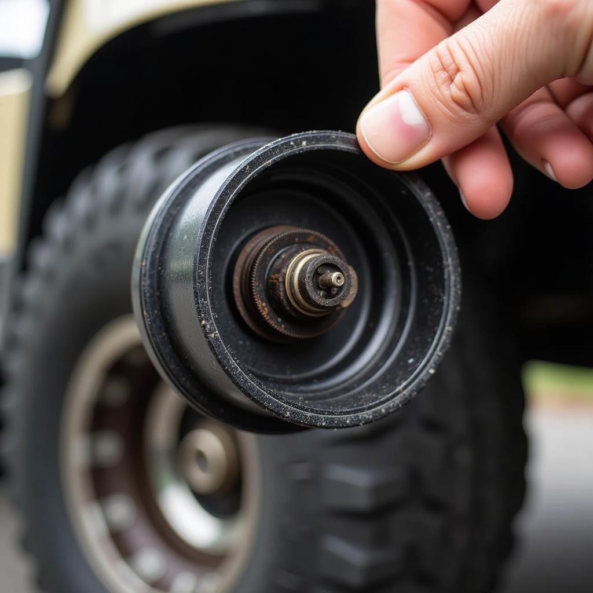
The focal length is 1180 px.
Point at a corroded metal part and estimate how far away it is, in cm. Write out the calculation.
Position in the image: (292, 283)
Edges: (233, 278), (356, 289)
Apparent size = sqrt((356 - 233)**2 + (289 - 278)**2) = 123 px
True size ~ 2.9 cm
Depth = focal length * true size / apparent size = 1180 * 2.9 / 123 = 27.8 cm
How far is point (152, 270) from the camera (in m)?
0.28
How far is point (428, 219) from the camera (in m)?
0.28
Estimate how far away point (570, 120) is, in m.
0.31
